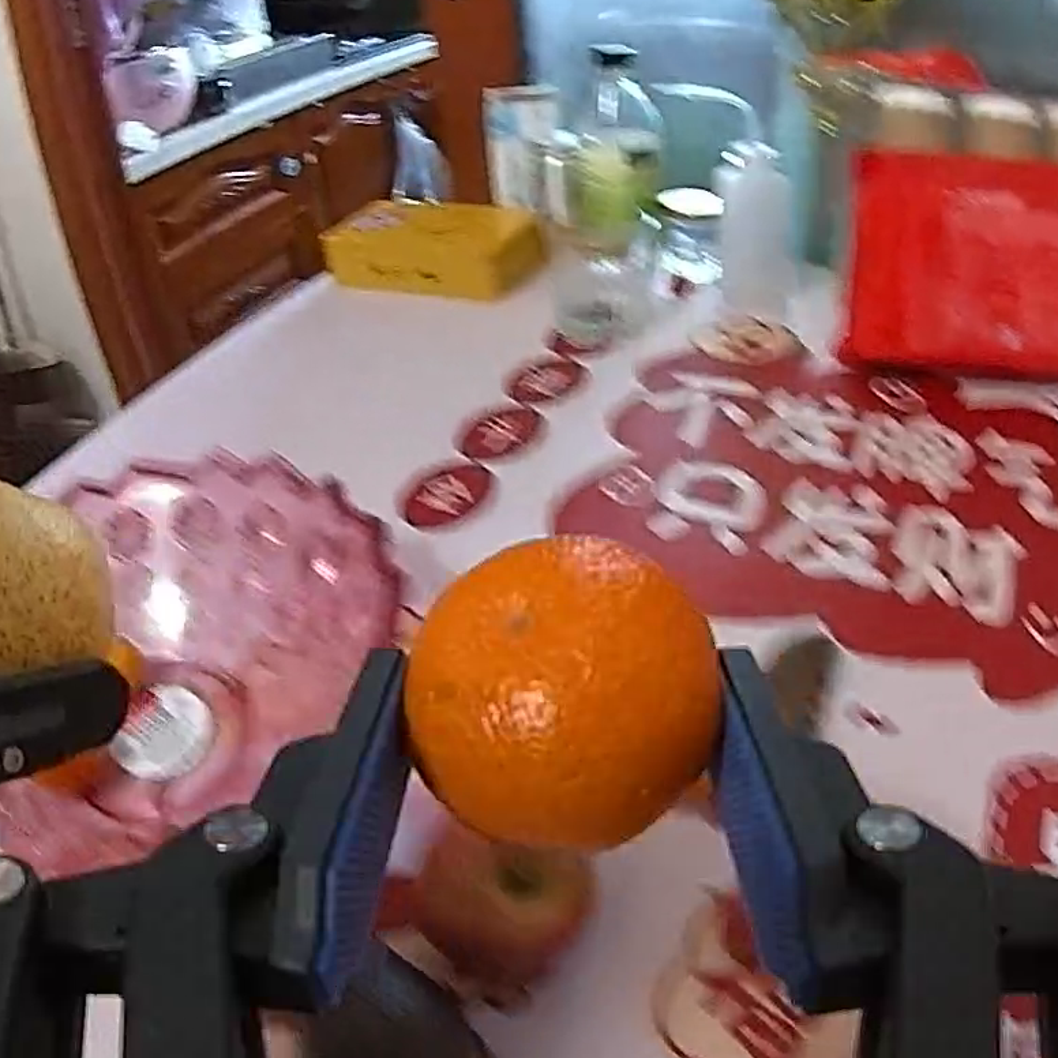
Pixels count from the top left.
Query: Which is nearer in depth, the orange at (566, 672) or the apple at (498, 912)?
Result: the orange
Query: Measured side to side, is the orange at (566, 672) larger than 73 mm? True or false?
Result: false
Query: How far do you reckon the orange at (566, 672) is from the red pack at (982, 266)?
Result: 528 mm
